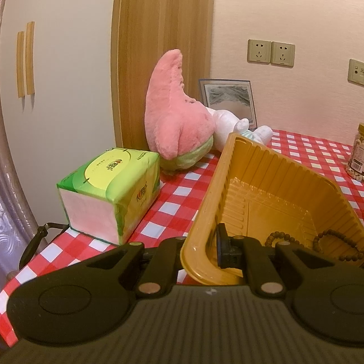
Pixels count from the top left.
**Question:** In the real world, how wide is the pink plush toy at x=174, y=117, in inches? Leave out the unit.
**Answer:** 4.5

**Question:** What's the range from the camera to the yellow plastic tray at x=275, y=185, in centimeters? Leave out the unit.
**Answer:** 31.9

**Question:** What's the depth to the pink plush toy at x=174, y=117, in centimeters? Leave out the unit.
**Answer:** 34.2

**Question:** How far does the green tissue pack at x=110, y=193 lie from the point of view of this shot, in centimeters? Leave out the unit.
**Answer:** 20.9

